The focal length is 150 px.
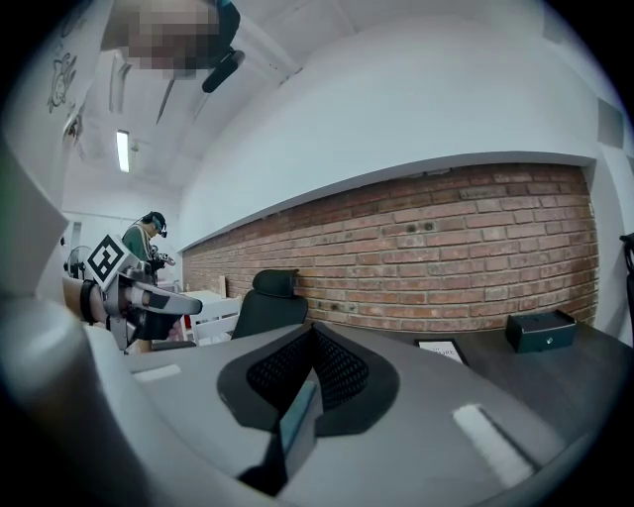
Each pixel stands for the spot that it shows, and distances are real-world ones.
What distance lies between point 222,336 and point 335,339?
1.454m

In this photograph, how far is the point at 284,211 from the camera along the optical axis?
970mm

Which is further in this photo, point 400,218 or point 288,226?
point 288,226

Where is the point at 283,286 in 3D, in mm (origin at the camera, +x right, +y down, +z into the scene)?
(-166, 185, 747)

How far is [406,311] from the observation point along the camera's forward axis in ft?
1.806

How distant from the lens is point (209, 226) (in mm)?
1419

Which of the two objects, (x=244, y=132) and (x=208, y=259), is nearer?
(x=244, y=132)

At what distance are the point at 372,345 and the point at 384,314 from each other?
0.635 meters

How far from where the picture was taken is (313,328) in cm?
9.9

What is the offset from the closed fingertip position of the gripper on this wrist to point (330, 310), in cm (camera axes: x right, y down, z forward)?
(8.2, 26.1, 64.3)

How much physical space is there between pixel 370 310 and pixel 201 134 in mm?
3174

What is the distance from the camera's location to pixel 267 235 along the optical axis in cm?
105.5

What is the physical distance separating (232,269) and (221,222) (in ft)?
1.530

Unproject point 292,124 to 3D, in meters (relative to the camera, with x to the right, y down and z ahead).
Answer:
(-0.151, -0.822, 0.790)

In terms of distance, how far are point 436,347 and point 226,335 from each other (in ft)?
4.831

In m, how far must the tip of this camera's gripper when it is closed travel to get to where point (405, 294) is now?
0.610

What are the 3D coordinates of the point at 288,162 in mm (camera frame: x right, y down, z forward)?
(-158, -510, 783)

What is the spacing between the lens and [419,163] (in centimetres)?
45.0

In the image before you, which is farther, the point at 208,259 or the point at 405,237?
the point at 208,259

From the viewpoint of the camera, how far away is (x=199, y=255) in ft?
6.582

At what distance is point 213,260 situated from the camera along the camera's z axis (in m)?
1.634

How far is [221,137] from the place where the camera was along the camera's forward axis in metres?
1.607

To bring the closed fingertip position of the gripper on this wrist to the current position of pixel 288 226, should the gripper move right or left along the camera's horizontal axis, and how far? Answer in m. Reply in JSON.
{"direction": "left", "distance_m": 0.168}

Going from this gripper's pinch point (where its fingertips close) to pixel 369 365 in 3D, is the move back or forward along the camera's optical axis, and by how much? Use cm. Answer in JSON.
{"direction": "back", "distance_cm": 5.0}

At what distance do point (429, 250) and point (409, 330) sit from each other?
1.149ft

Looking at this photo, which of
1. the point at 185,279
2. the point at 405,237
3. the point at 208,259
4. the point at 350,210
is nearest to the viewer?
the point at 405,237

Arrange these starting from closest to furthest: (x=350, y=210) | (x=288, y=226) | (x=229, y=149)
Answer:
1. (x=350, y=210)
2. (x=288, y=226)
3. (x=229, y=149)
